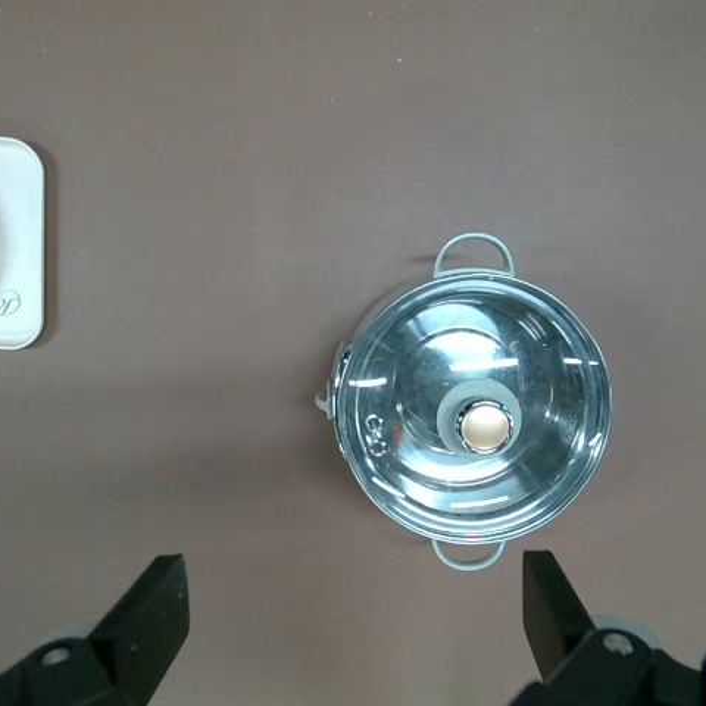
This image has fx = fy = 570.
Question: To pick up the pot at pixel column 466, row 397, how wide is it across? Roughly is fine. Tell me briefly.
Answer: 25 centimetres

